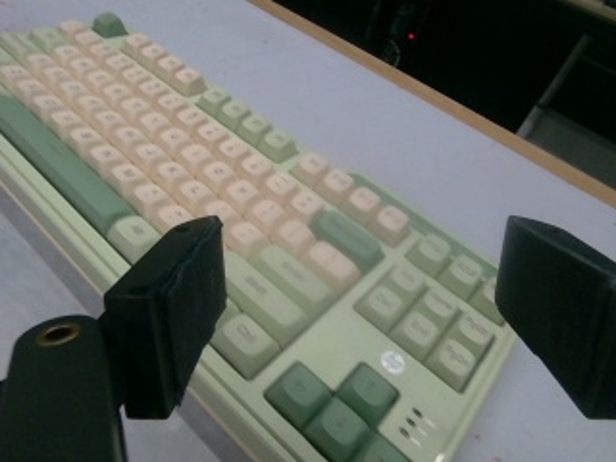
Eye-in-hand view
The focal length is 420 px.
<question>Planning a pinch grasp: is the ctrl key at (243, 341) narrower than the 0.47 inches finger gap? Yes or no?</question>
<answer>No</answer>
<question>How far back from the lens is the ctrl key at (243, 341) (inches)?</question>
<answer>6.3 inches</answer>
